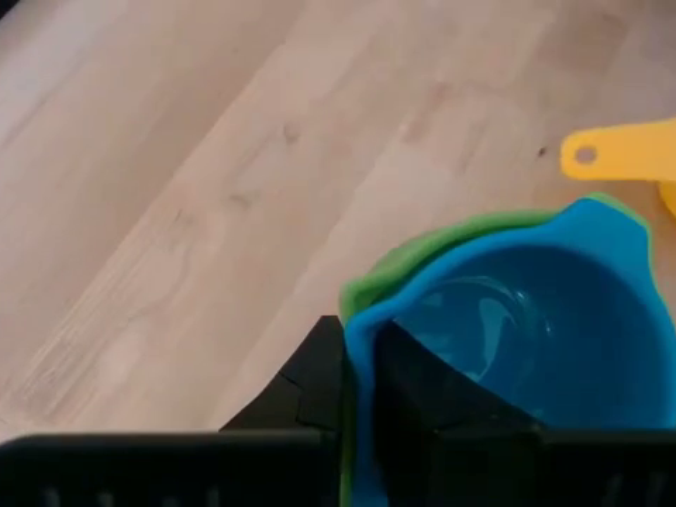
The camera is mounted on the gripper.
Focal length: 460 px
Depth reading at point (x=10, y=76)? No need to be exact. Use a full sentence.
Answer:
The z-distance from the camera to point (x=10, y=76) is 0.26 m.
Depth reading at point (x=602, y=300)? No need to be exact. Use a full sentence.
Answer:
The z-distance from the camera to point (x=602, y=300) is 0.10 m.
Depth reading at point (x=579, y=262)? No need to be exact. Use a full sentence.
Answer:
The z-distance from the camera to point (x=579, y=262) is 0.09 m.
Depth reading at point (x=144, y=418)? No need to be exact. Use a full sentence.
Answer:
The z-distance from the camera to point (x=144, y=418) is 0.22 m.
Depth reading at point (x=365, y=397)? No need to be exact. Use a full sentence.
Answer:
The z-distance from the camera to point (x=365, y=397) is 0.09 m.
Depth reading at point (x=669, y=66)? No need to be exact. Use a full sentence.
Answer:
The z-distance from the camera to point (x=669, y=66) is 0.31 m.
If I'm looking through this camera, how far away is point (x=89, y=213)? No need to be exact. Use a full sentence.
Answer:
The distance between the camera and point (x=89, y=213) comes out to 0.25 m.
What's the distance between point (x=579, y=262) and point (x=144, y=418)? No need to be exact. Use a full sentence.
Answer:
The distance separating point (x=579, y=262) and point (x=144, y=418) is roughly 0.21 m.
